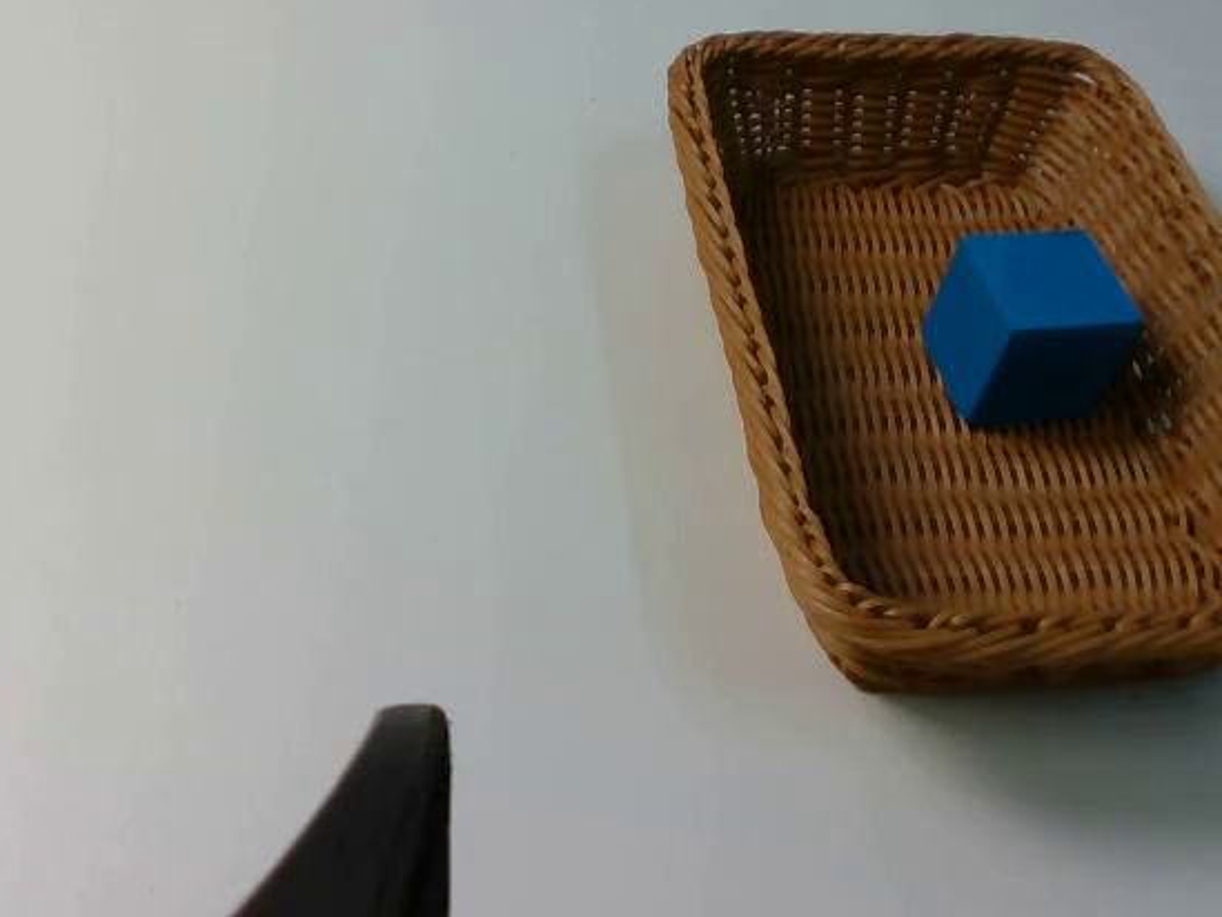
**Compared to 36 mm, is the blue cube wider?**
yes

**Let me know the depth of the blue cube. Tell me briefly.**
Close to 475 mm.

